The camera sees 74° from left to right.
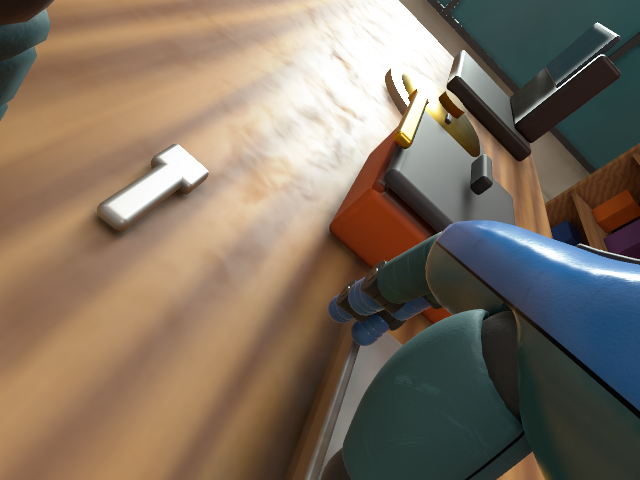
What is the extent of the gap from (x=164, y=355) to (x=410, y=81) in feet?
1.632

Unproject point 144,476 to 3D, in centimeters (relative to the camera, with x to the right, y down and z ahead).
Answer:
(-6.1, 8.3, 14.9)

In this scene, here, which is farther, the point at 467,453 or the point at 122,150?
the point at 122,150

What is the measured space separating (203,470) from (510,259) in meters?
0.138

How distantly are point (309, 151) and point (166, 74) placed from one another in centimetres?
11.7

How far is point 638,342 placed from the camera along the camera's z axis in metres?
0.057

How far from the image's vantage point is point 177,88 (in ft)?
0.924

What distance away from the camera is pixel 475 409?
76mm

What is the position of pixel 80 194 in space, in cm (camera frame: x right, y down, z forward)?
(-10.9, -2.1, 19.4)

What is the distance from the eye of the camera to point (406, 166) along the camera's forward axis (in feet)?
0.882

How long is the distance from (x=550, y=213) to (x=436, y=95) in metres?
2.574

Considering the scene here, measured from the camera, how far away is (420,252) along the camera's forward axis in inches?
5.68

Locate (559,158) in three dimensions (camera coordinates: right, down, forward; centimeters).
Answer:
(202.7, -69.0, 361.1)

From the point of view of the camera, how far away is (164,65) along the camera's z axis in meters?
0.287

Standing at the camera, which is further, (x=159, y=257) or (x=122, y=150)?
(x=122, y=150)

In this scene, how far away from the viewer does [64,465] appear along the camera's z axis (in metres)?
0.137

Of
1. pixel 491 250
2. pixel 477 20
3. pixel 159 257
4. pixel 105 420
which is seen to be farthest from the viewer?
pixel 477 20

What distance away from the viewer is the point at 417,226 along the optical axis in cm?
27.5

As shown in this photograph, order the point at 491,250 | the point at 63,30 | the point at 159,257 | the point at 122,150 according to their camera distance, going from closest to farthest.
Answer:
the point at 491,250 → the point at 159,257 → the point at 122,150 → the point at 63,30

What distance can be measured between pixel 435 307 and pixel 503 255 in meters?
0.097

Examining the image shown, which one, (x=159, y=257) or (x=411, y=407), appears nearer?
(x=411, y=407)

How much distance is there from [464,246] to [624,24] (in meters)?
3.819

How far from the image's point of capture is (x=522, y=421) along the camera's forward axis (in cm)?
7.2
